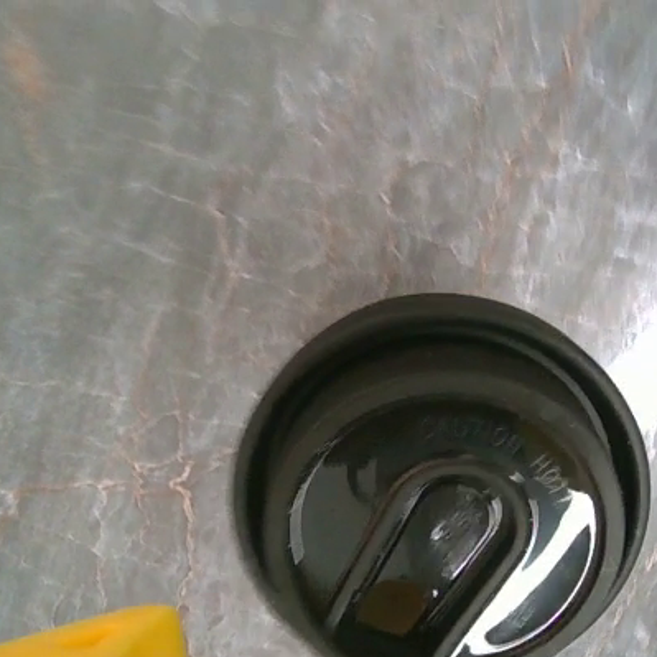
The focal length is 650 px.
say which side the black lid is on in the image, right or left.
right
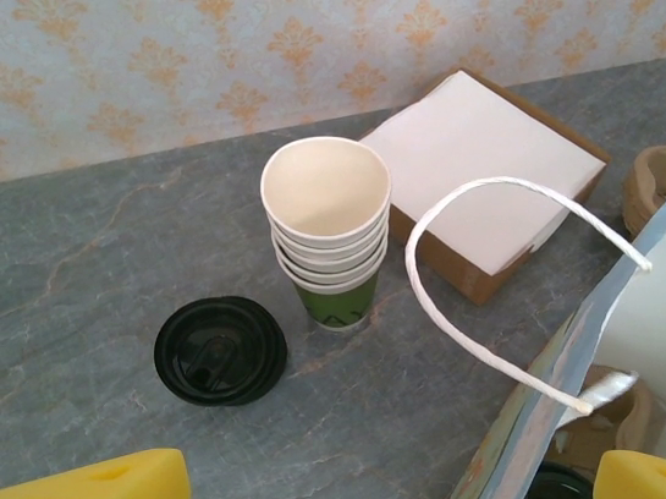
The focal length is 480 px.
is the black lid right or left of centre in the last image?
left
